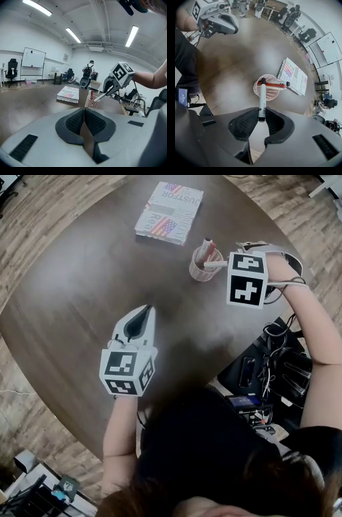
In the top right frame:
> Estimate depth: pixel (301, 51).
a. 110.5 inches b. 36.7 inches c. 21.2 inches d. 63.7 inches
d
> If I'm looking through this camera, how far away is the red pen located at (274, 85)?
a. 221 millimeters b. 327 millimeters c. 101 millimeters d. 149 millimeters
d
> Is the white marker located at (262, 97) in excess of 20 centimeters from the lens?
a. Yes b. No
b
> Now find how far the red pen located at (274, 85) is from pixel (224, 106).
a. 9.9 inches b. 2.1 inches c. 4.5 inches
a
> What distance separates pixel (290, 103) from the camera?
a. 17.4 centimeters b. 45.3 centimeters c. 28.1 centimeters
c
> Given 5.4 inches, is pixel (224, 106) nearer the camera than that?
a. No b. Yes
a
